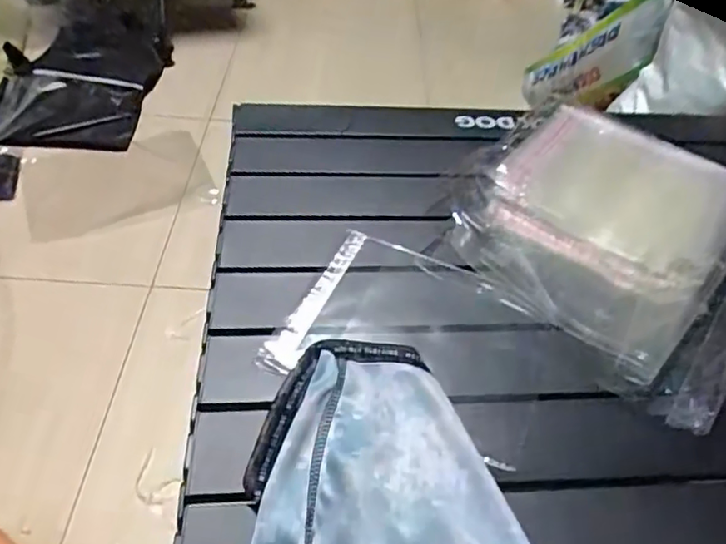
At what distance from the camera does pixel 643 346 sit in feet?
1.34

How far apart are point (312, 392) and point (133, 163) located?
105.3cm

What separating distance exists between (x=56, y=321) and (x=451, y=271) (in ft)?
2.63

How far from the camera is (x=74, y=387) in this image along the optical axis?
981 mm

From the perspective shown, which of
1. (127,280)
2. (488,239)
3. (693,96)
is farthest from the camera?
(127,280)

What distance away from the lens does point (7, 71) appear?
131.2 centimetres

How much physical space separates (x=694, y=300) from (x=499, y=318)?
151 millimetres

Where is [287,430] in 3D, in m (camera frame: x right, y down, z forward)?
(-0.044, 0.093, 0.346)

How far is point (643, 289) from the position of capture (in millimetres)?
450

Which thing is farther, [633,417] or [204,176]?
[204,176]

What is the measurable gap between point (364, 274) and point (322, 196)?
0.10 m

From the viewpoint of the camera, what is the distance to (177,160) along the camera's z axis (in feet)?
4.12

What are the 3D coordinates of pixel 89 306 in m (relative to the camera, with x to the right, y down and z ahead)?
(-0.466, 0.059, 1.014)

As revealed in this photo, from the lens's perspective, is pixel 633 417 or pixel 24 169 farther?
pixel 24 169

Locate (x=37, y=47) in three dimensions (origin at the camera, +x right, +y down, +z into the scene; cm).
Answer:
(-83.2, -57.5, 152.4)

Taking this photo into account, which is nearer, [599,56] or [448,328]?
[448,328]

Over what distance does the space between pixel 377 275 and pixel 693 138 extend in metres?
0.38

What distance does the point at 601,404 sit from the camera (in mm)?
384

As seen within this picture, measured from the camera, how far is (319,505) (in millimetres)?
325

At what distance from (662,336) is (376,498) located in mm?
234

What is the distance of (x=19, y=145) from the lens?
123.2 cm

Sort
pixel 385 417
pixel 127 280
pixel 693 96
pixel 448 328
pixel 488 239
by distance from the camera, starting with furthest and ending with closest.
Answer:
pixel 127 280 > pixel 693 96 > pixel 488 239 > pixel 448 328 > pixel 385 417

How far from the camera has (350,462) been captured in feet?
1.09
